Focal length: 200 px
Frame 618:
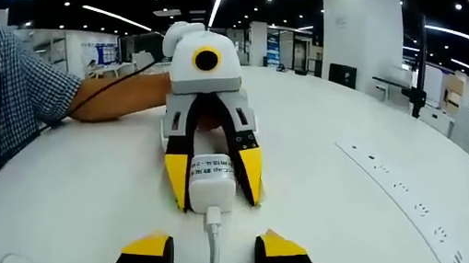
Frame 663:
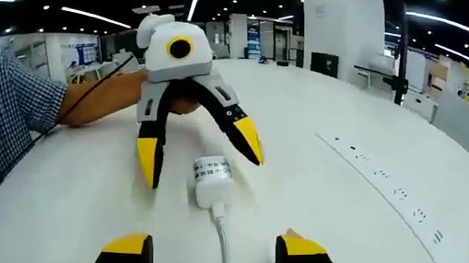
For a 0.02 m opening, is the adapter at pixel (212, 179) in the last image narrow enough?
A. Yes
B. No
B
